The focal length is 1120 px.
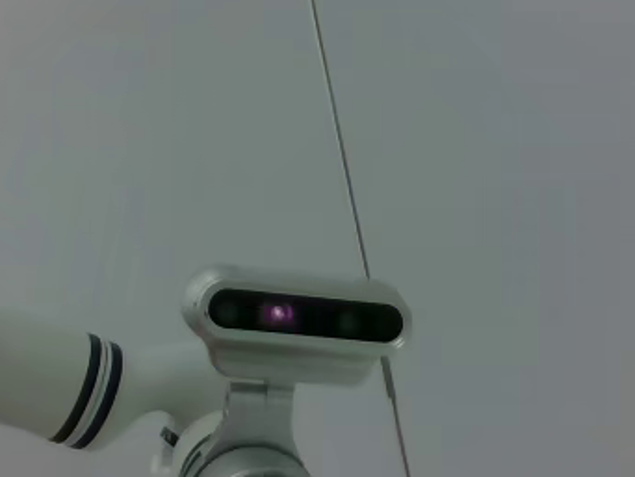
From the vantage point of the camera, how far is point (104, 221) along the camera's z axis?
0.831 meters

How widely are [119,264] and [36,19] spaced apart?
0.616ft

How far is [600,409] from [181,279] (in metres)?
0.337

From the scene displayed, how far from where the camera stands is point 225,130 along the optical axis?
2.744ft

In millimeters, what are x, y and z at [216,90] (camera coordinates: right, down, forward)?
(-75, -110, 834)

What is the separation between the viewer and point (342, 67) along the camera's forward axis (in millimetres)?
841

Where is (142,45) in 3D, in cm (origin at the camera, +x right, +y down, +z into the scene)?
(-12.9, -14.2, 82.7)

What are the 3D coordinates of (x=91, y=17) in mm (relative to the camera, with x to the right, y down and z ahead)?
(-164, -161, 823)

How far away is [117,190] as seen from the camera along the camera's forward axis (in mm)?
831

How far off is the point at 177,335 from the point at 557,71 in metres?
0.347

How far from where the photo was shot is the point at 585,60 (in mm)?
860

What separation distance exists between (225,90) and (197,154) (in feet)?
0.171

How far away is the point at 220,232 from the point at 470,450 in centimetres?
25.4

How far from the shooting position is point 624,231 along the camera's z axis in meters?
0.869

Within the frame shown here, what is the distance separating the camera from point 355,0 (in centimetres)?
84.0

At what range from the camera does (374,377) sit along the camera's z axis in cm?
85.5

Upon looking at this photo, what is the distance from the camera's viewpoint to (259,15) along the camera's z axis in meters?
0.834

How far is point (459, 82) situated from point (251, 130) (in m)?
0.160
